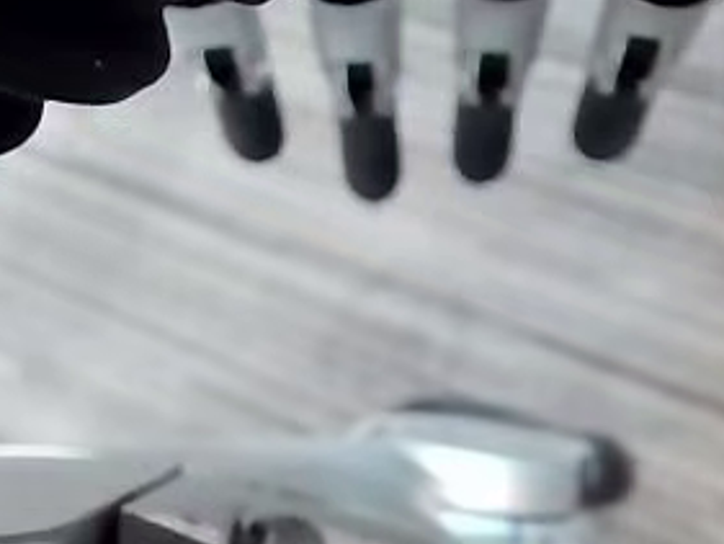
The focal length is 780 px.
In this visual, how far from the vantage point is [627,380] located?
547 mm

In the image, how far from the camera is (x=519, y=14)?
142 mm

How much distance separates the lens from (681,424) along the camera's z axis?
0.53 metres

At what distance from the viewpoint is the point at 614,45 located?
15.8 cm

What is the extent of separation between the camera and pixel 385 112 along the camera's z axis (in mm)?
194

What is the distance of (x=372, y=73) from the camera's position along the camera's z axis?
0.17 m
